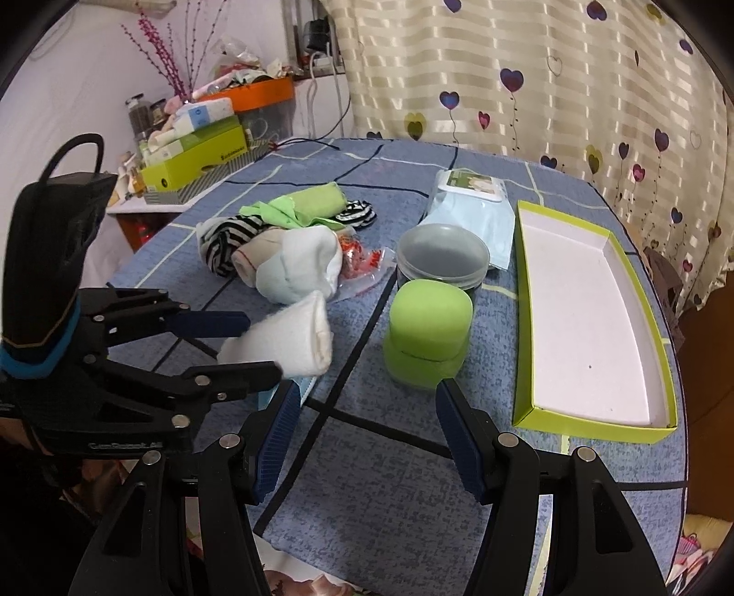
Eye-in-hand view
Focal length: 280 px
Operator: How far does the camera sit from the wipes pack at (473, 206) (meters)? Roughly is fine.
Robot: Approx. 0.23 m
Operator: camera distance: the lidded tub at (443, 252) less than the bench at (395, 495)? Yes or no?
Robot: No
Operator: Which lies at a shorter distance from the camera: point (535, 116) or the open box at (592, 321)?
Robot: The open box at (592, 321)
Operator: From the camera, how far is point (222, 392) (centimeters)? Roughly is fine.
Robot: Approx. 12 cm
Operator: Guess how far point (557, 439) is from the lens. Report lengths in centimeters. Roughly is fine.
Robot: Approx. 15 cm
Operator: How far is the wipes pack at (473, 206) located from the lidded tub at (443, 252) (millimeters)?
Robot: Approx. 70 mm
